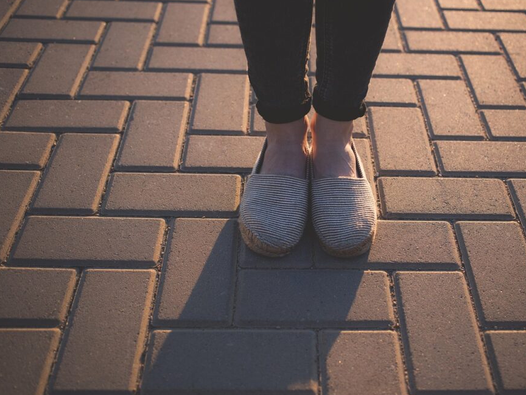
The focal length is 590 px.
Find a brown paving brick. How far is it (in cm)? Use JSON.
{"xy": [225, 361], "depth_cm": 70.7}
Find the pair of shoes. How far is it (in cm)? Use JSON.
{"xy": [293, 202], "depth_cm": 80.2}
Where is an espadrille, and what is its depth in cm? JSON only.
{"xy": [273, 209], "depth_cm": 79.4}
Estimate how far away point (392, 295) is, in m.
0.774
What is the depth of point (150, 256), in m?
0.796
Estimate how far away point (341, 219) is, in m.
0.791
